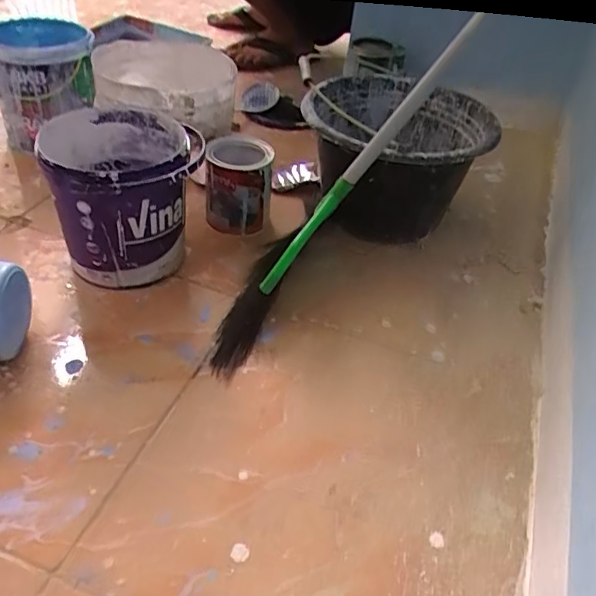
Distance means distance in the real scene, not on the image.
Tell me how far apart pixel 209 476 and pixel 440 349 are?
1.124 feet

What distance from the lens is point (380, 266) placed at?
0.85 m

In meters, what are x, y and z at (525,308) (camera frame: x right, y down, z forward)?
(0.324, 0.015, 0.787)

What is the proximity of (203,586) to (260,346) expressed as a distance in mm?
290

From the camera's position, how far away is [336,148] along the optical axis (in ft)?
2.55

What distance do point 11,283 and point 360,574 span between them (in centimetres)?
48.5

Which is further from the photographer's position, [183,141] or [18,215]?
[18,215]

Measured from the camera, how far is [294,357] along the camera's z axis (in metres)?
0.71

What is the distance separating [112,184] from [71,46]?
1.604 ft

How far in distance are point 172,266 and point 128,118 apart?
225mm

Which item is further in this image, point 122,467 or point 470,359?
point 470,359

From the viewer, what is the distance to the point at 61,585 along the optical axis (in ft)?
1.59

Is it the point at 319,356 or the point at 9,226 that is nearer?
the point at 319,356

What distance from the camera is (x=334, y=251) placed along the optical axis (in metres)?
0.86

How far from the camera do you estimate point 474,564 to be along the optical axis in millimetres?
525

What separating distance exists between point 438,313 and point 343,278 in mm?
147

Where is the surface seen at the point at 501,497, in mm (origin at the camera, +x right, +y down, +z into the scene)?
(214, 209, 581)

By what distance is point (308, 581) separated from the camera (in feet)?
1.64

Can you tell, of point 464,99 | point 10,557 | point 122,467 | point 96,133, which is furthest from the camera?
point 464,99

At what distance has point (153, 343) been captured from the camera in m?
0.70

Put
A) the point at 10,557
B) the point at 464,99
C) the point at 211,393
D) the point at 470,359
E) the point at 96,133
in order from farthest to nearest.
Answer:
the point at 464,99, the point at 96,133, the point at 470,359, the point at 211,393, the point at 10,557

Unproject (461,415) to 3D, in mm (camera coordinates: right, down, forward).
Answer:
(192, 138, 649)

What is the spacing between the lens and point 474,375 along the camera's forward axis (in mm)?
703
